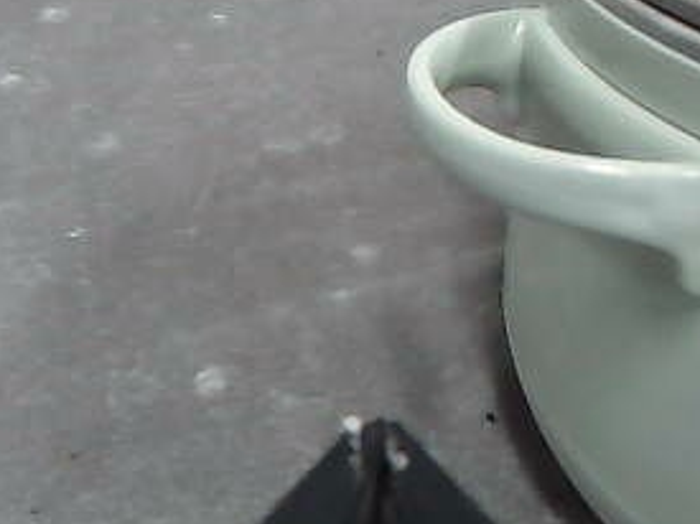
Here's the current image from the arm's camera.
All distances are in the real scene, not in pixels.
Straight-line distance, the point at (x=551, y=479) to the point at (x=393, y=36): 272 mm.
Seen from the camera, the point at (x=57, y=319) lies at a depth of 355 mm.
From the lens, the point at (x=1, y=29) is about 540 mm away.
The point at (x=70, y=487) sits 297 mm from the camera.
